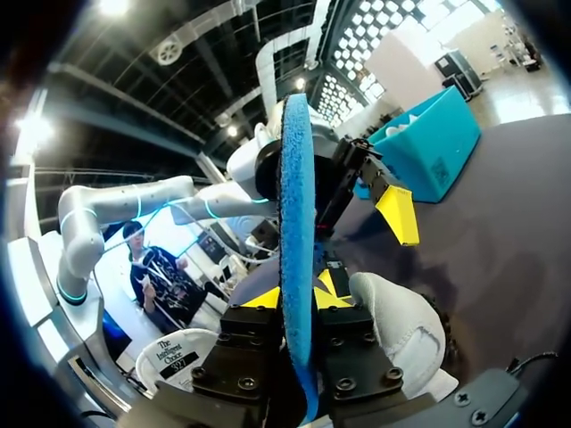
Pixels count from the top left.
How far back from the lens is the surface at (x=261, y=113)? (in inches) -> 241 in
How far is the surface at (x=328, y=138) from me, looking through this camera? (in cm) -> 25 cm
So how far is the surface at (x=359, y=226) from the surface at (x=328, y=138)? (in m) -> 0.26 m
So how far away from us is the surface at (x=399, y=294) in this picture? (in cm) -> 8 cm
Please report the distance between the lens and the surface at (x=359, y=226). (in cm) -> 45 cm
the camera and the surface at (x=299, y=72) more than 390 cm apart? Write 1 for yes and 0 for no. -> 1
